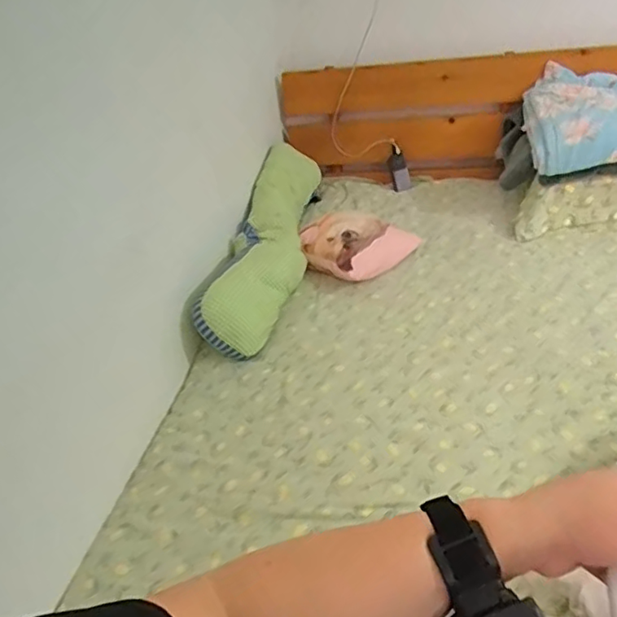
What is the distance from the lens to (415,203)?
5.749 feet

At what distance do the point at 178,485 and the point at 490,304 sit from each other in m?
0.811

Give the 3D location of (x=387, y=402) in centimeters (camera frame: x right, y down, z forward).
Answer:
(15.4, 18.4, 110.6)

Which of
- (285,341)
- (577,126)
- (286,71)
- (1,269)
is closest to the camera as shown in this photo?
(1,269)

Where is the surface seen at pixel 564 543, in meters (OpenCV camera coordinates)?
(0.160, 0.147, 0.354)

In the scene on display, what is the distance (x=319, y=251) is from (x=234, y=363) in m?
0.391

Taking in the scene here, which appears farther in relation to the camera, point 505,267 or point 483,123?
point 483,123

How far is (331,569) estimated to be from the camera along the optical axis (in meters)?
0.353

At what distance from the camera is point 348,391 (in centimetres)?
113.4

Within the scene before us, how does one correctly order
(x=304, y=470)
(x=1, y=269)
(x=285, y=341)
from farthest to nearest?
(x=285, y=341) → (x=304, y=470) → (x=1, y=269)

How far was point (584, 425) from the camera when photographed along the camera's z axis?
1.018m

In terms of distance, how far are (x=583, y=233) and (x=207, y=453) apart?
1.133m

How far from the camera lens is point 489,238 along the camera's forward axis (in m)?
1.539

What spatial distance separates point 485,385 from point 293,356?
40.6cm

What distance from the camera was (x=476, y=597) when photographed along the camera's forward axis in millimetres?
354

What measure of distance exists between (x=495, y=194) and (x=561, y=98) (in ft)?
1.018

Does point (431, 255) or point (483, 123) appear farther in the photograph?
point (483, 123)

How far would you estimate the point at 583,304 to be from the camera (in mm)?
1287

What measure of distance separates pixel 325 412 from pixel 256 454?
0.157 metres

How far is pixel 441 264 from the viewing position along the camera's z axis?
1.506 m

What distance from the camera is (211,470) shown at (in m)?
1.014

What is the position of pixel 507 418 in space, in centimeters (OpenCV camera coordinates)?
(37.2, 20.6, 105.7)

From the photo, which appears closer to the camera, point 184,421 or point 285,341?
point 184,421
